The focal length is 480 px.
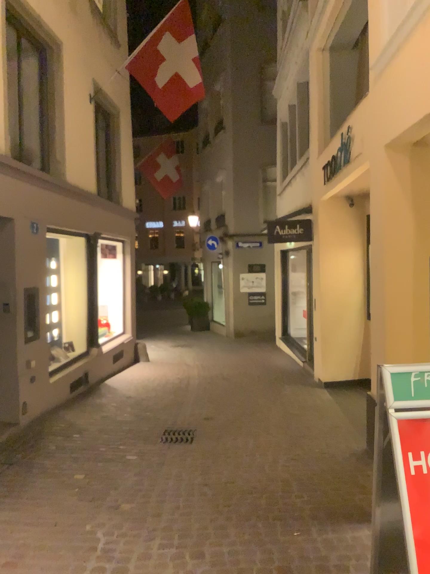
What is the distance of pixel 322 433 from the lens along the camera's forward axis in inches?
195

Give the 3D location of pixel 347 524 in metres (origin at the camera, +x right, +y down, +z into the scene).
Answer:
(0.86, 1.57, 3.10)

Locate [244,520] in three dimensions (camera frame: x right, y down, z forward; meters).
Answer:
(0.20, 1.61, 3.23)

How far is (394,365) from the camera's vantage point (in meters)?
2.13

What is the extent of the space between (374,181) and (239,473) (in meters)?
2.74

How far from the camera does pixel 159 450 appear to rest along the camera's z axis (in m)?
4.61

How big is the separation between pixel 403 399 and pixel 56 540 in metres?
2.33

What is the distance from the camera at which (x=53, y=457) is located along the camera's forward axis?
4426 millimetres

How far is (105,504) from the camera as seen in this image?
349 centimetres

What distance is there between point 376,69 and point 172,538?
13.0 feet

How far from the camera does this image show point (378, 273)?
167 inches

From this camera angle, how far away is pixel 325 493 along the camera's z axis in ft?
11.7

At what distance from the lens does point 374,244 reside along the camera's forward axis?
13.9 ft

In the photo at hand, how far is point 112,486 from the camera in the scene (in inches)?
149

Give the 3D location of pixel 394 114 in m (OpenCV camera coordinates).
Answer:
(1.34, -1.24, 3.59)
